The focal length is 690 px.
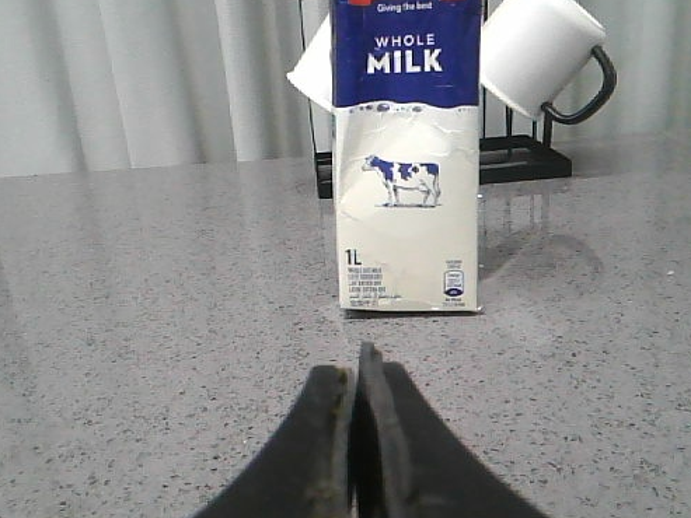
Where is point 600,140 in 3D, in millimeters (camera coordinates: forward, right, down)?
(740, 275, -128)

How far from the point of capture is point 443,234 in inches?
13.77

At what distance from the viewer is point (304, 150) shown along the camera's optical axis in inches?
31.26

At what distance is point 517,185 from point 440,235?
0.274m

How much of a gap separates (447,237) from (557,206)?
8.59 inches

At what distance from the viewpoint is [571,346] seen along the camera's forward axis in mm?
329

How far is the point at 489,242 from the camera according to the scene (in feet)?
1.548

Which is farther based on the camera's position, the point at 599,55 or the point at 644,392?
the point at 599,55

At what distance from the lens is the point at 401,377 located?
11.3cm

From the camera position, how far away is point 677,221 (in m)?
0.479

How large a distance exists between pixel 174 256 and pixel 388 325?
20.1 centimetres

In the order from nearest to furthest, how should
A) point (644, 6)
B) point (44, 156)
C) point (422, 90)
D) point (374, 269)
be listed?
point (422, 90) < point (374, 269) < point (644, 6) < point (44, 156)

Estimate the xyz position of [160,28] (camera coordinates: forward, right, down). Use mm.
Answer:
(740, -198, -247)

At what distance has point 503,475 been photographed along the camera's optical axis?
246 millimetres

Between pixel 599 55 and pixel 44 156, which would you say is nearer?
pixel 599 55

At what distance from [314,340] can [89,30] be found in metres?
0.553

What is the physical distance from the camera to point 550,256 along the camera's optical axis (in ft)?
1.437

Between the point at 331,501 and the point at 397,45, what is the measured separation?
281 millimetres

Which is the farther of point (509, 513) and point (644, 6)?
point (644, 6)

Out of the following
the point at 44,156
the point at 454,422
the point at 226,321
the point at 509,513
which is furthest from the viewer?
the point at 44,156

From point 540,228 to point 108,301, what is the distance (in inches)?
11.67

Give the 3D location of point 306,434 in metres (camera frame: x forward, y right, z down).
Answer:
(0.092, -0.005, 0.023)

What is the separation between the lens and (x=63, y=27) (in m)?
0.749
